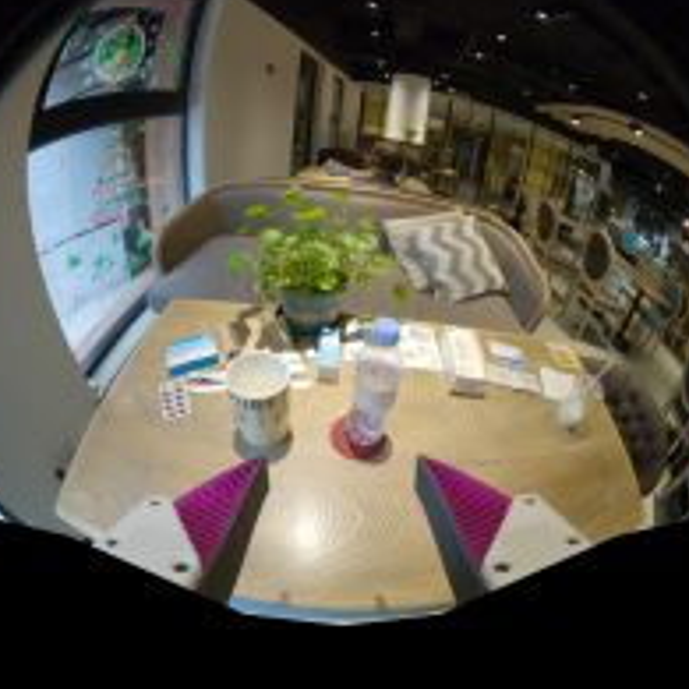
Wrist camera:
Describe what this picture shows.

An open gripper with purple pads faces a wooden table holding a paper cup, a clear bottle with a blue cap, a leafy potted plant and several small boxes and packets, with a grey sofa behind it.

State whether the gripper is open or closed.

The gripper is open, with its two jaws held apart.

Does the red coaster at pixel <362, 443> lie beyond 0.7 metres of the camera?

nope

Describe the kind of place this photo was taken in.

It looks like the seating area of a café or restaurant, with a sofa, tables and chairs.

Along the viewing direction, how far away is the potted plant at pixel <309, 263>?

0.56 metres

